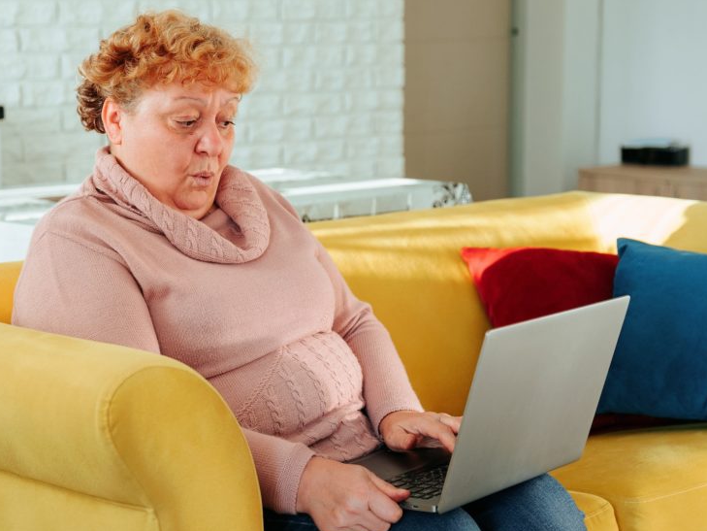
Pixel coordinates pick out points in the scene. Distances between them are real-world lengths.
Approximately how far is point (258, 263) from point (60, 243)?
1.09 feet

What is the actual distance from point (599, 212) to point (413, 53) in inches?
151

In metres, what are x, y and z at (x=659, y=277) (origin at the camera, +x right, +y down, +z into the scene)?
(0.62, 0.02, 2.75)

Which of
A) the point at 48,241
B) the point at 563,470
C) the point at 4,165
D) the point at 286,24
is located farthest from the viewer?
the point at 286,24

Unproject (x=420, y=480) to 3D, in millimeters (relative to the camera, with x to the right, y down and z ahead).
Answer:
(91, 293, 1849)

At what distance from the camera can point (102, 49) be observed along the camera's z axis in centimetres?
200

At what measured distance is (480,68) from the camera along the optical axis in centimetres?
725

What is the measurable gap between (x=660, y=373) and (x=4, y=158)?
2.64 metres

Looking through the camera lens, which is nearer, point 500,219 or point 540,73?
point 500,219

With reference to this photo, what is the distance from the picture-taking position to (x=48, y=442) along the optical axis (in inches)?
62.1

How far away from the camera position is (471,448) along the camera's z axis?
1.66 meters

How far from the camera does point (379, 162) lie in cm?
579

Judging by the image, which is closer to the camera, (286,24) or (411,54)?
(286,24)

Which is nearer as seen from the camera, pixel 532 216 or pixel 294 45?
pixel 532 216

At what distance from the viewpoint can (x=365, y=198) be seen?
332cm

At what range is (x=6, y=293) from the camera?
2.18 meters

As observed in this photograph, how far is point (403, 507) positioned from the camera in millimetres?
1726

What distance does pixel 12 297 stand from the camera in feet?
7.19

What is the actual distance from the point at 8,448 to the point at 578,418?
0.79m

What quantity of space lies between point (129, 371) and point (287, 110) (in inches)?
153

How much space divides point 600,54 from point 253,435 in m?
5.70

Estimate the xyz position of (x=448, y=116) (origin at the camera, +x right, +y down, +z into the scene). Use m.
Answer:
(0.50, -0.79, 7.15)

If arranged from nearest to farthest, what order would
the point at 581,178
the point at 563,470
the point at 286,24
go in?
the point at 563,470
the point at 286,24
the point at 581,178
